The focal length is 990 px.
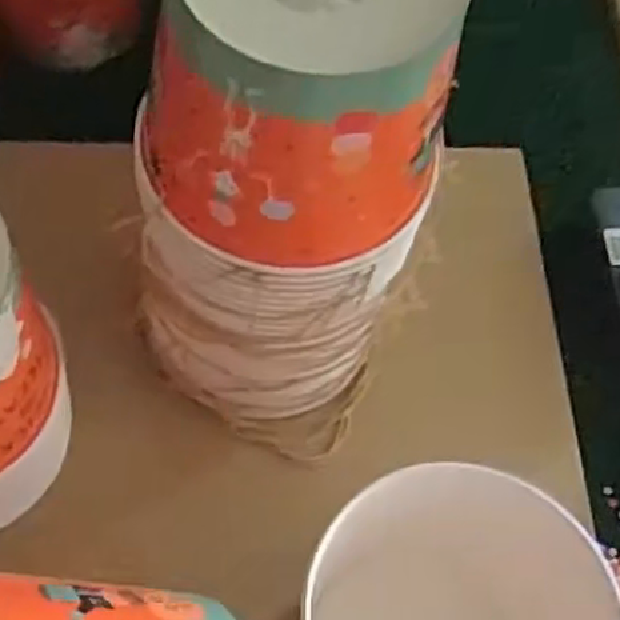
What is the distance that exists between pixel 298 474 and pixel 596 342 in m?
0.24

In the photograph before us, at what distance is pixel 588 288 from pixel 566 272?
0.03m

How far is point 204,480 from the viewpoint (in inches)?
26.06

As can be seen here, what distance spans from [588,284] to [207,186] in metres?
0.37

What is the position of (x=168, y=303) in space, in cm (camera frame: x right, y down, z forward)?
(-8.5, -0.4, 58.8)

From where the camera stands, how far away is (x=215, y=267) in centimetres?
51.6

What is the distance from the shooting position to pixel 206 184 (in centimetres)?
47.5

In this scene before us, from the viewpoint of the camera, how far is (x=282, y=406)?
0.66 metres

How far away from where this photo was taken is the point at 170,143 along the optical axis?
1.588 feet

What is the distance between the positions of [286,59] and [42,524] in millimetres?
371

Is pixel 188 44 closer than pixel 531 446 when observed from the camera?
Yes

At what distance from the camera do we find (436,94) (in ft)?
1.49

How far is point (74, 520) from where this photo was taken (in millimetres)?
637

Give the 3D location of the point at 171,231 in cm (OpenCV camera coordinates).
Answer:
(-7.4, -4.2, 52.2)

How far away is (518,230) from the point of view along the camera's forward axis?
2.581ft

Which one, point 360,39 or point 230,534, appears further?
point 230,534

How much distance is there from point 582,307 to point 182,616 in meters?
0.41

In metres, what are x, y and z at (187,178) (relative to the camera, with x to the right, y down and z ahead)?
(-0.060, -0.065, 0.483)

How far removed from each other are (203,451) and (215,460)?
10 millimetres

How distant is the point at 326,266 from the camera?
51.1 centimetres

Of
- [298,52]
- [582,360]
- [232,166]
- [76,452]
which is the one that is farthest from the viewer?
[582,360]

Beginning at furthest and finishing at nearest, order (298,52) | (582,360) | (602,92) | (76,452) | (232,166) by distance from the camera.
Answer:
(602,92)
(582,360)
(76,452)
(232,166)
(298,52)

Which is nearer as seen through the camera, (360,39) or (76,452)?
(360,39)
